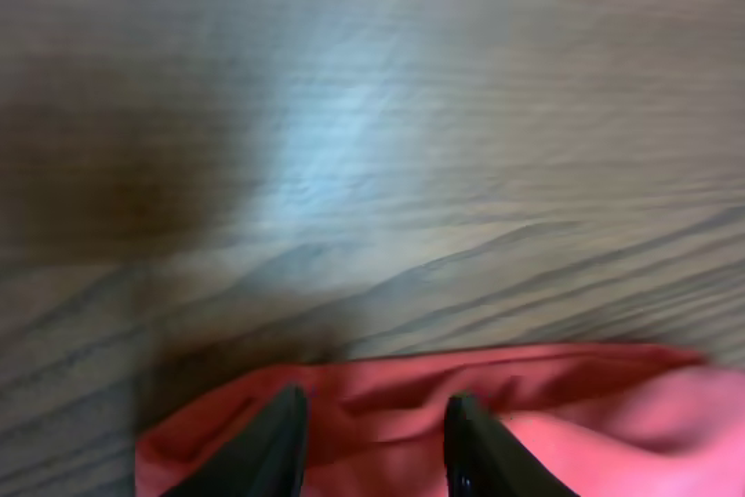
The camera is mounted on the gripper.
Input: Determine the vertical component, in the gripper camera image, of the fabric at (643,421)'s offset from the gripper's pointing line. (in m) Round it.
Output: In the end effector frame, the vertical misalignment between the approach axis and the fabric is 0.05 metres down.
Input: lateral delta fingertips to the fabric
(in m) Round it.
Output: Measured left/right from the fingertips, the fabric sits 0.09 metres right.
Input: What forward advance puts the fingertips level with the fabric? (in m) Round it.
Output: Ignoring sideways offset, the fabric is ahead of the fingertips along the approach axis by 0.04 metres.
